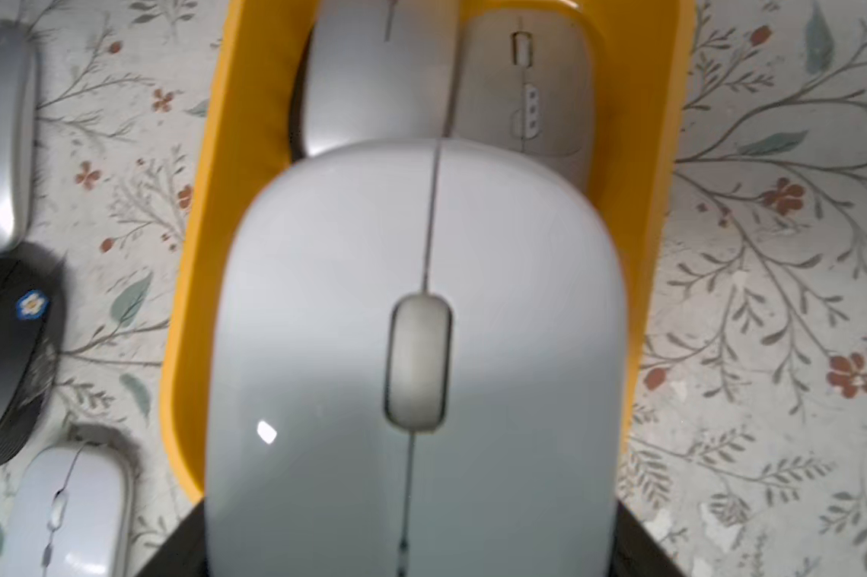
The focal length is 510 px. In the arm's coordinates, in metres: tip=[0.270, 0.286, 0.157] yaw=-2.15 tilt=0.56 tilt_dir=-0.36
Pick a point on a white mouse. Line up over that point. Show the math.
White mouse: at (417, 404)
Spot straight below the gripper: (416, 511)
Gap right in the picture ≈ 0.003 m
Gap up in the picture ≈ 0.026 m
Picture right, in the arm's axes = (cos(yaw), sin(yaw)) = (cos(-2.15), sin(-2.15)) = (-0.547, -0.837)
Picture up, in the arm's axes = (-sin(yaw), cos(yaw)) = (0.837, -0.547)
Move = gap right * picture right + gap up * picture up = 0.003 * (-0.547, -0.837) + 0.026 * (0.837, -0.547) = (0.020, -0.017) m
New position = tip + move = (0.270, 0.286) + (0.020, -0.017) = (0.290, 0.269) m
Length of the move = sqrt(0.020^2 + (-0.017)^2) = 0.026 m
Lined up already (within 0.02 m)? 0.026 >= 0.02, so no
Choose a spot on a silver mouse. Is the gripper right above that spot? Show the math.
Silver mouse: at (377, 41)
Spot straight below the gripper: (416, 511)
Gap right in the picture ≈ -0.029 m
Gap up in the picture ≈ 0.123 m
Picture right, in the arm's axes = (cos(yaw), sin(yaw)) = (cos(-2.15), sin(-2.15)) = (-0.547, -0.837)
Picture up, in the arm's axes = (-sin(yaw), cos(yaw)) = (0.837, -0.547)
Move = gap right * picture right + gap up * picture up = -0.029 * (-0.547, -0.837) + 0.123 * (0.837, -0.547) = (0.119, -0.043) m
New position = tip + move = (0.270, 0.286) + (0.119, -0.043) = (0.389, 0.243) m
Length of the move = sqrt(0.119^2 + (-0.043)^2) = 0.127 m
Lined up (within 0.02 m)? 0.127 >= 0.02, so no
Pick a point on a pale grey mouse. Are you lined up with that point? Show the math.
Pale grey mouse: at (527, 89)
Spot straight below the gripper: (416, 511)
Gap right in the picture ≈ 0.029 m
Gap up in the picture ≈ 0.109 m
Picture right, in the arm's axes = (cos(yaw), sin(yaw)) = (cos(-2.15), sin(-2.15)) = (-0.547, -0.837)
Picture up, in the arm's axes = (-sin(yaw), cos(yaw)) = (0.837, -0.547)
Move = gap right * picture right + gap up * picture up = 0.029 * (-0.547, -0.837) + 0.109 * (0.837, -0.547) = (0.075, -0.084) m
New position = tip + move = (0.270, 0.286) + (0.075, -0.084) = (0.345, 0.202) m
Length of the move = sqrt(0.075^2 + (-0.084)^2) = 0.113 m
Lined up (within 0.02 m)? 0.113 >= 0.02, so no
